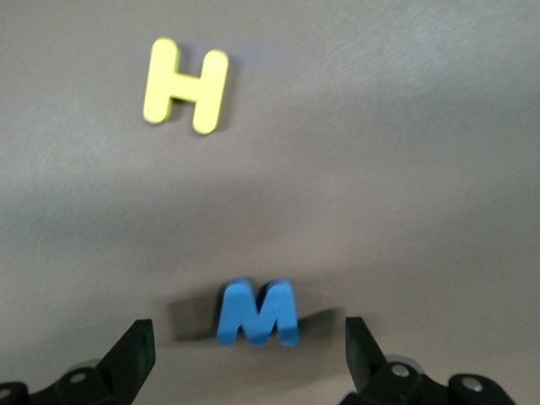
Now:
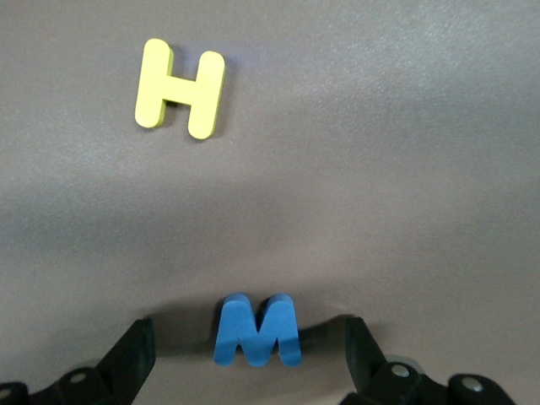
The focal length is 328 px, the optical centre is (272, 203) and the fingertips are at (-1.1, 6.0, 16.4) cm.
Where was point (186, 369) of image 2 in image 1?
[190, 349]
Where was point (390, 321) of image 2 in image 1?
[382, 304]
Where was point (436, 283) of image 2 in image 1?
[425, 269]
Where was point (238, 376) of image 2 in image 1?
[239, 356]
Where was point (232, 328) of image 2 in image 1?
[234, 310]
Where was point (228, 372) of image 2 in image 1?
[230, 351]
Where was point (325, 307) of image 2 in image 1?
[321, 291]
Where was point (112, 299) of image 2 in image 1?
[120, 285]
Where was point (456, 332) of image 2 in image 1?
[444, 315]
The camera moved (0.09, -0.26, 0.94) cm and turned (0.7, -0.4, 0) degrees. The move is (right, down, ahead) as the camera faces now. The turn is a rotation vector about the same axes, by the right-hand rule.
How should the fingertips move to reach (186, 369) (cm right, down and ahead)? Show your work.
Same point in image 1: (190, 349)
Lens distortion: small
Without the rotation = (190, 349) rotated by (-0.7, 0.4, 0) degrees = (192, 354)
Parallax in y = 354 - 369 = -15 px
Pixels from centre = 354 - 203 = 151 px
Depth = (focal length * move down - pixels from centre * move ahead) / parallax = (328 * (-0.26) - 151 * 0.94) / (-15) = (-85.28 - 141.94) / (-15) = -227.22 / (-15) = 15.1 cm
Right of the camera = (x - centre x) * depth / focal length = (186 - 272) * 15.1 / 328 = -4.0 cm
Down from the camera = (y - centre y) * depth / focal length = (369 - 203) * 15.1 / 328 = 7.6 cm
From the fingertips = (right, down, depth) - fingertips = (-4.0, 7.6, 15.1) - (-1.1, 6.0, 16.4) = (-2.9, 1.6, -1.3) cm
Is that point where the fingertips would close? maybe
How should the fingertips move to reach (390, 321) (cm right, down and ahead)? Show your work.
Same point in image 1: (382, 304)
Lens distortion: small
Without the rotation = (382, 304) rotated by (-0.7, 0.4, 0) degrees = (385, 309)
Parallax in y = 309 - 321 = -12 px
Pixels from centre = 309 - 203 = 106 px
Depth = (focal length * move down - pixels from centre * move ahead) / parallax = (328 * (-0.26) - 106 * 0.94) / (-12) = (-85.28 - 99.64) / (-12) = -184.92 / (-12) = 15.4 cm
Right of the camera = (x - centre x) * depth / focal length = (390 - 272) * 15.4 / 328 = 5.5 cm
Down from the camera = (y - centre y) * depth / focal length = (321 - 203) * 15.4 / 328 = 5.5 cm
From the fingertips = (right, down, depth) - fingertips = (5.5, 5.5, 15.4) - (-1.1, 6.0, 16.4) = (6.6, -0.5, -1.0) cm
Is that point where the fingertips would close? no
